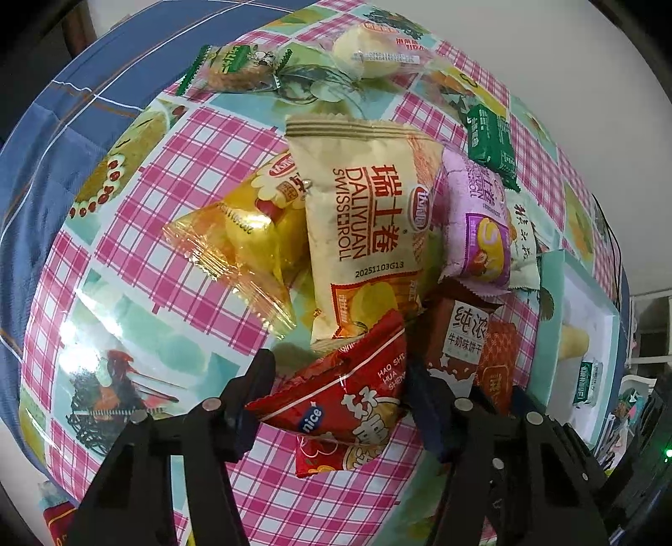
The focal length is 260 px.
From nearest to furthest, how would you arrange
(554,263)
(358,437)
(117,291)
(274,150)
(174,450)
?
(174,450), (358,437), (117,291), (274,150), (554,263)

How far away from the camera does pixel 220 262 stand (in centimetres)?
10.3

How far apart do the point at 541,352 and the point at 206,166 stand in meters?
0.29

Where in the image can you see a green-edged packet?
(235, 67)

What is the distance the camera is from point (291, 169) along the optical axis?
8.9 cm

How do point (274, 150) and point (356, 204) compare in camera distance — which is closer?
point (356, 204)

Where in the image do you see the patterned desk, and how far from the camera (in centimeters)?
[177,177], 12.3 centimeters

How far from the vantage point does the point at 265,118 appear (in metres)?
0.14

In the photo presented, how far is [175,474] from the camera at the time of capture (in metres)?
0.10

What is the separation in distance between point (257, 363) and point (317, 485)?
92 millimetres

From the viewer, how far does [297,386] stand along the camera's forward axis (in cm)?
8.0

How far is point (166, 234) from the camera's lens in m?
0.12

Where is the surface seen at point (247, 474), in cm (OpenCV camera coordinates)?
(-4.9, 10.6, 11.2)

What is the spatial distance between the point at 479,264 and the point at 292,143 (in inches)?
4.75

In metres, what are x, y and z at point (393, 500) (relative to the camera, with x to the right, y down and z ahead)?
(0.041, 0.146, 0.130)

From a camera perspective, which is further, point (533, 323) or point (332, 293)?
point (533, 323)

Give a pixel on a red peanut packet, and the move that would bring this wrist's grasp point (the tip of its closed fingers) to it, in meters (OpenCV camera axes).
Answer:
(345, 403), offset (0.004, 0.006, -0.046)

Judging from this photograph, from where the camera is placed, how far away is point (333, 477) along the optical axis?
124 millimetres

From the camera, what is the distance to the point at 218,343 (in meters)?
0.12

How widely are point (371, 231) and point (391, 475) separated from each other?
150 millimetres

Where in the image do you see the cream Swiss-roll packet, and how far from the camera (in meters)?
[366, 227], 0.087 meters
